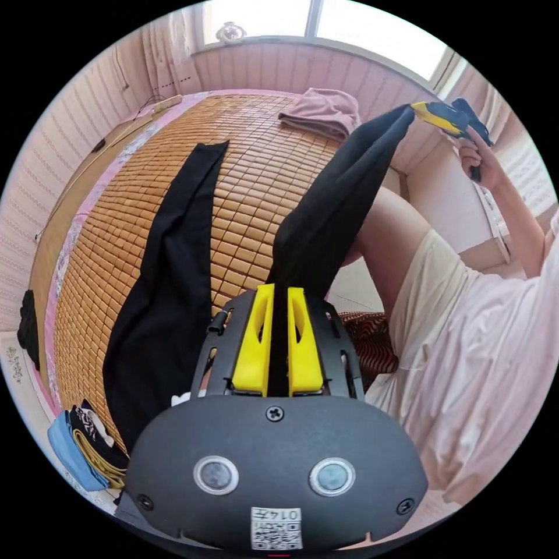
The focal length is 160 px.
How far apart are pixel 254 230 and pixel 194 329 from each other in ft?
0.79

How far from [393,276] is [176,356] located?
1.501 ft

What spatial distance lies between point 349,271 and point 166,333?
39.70 inches

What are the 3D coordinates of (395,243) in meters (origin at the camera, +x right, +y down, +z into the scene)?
(0.238, -0.088, 0.289)

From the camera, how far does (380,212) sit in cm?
32.0

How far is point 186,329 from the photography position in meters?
0.27

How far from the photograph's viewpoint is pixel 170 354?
10.02 inches

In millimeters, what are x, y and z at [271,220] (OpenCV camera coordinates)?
(-23, -146, 353)

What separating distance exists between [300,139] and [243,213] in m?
0.37

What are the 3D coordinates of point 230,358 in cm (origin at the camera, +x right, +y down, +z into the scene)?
(-2.4, 3.4, 6.9)

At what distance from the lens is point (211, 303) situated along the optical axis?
0.973 feet

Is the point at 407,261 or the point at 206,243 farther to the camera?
the point at 206,243

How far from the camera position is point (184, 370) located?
24.5cm

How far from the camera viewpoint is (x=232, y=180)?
0.38 m

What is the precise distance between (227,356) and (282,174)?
45.9 cm

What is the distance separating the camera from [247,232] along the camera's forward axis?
0.35m

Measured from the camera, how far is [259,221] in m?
0.35

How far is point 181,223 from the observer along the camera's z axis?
34.0cm

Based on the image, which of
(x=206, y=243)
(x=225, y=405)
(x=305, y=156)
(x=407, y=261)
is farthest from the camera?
(x=305, y=156)

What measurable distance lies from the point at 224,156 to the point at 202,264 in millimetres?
364

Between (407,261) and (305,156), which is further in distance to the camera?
(305,156)

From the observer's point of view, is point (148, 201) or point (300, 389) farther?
point (148, 201)

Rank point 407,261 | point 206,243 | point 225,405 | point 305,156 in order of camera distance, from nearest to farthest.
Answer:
point 225,405
point 407,261
point 206,243
point 305,156
